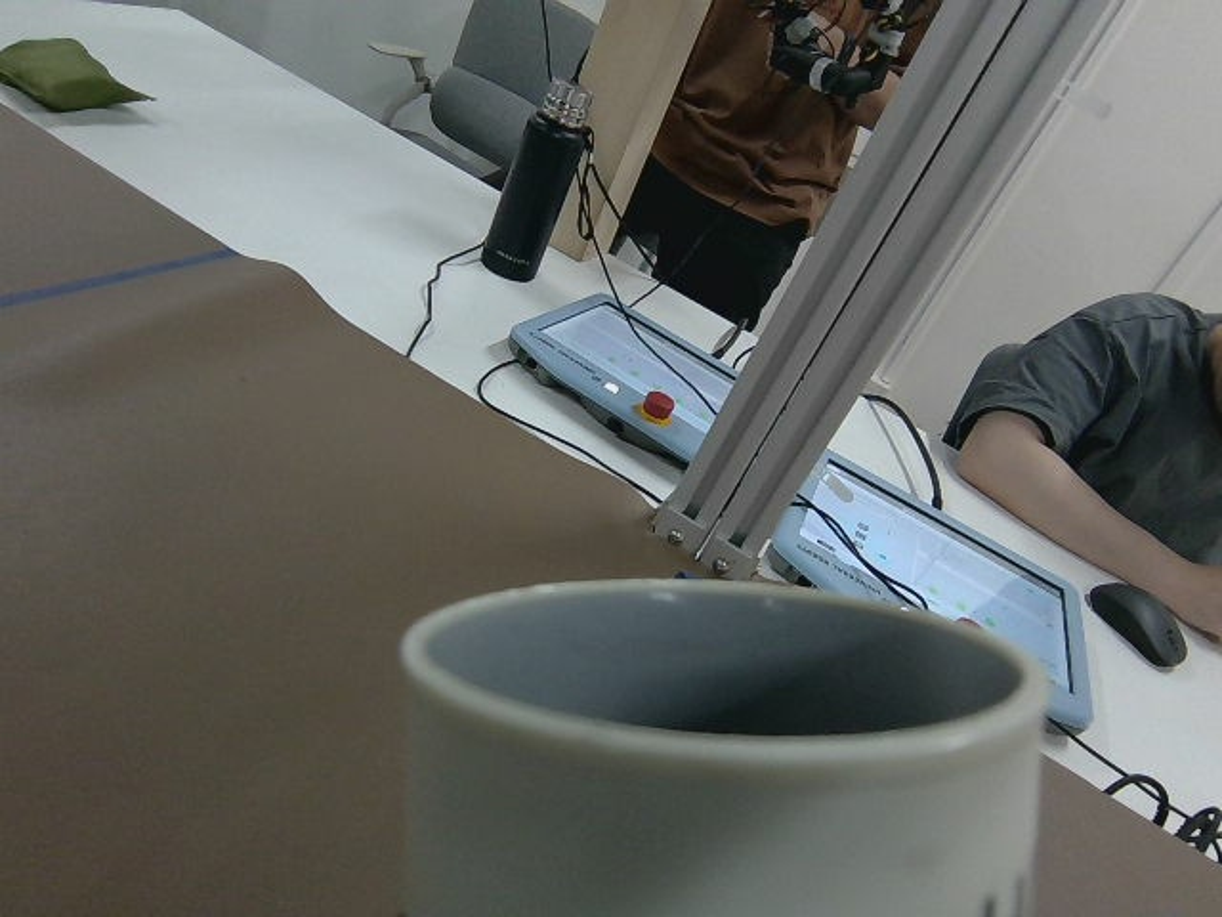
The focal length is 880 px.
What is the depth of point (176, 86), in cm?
114.2
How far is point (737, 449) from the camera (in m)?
0.506
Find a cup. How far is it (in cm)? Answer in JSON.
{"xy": [634, 746], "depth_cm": 8.7}
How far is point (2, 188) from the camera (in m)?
0.590
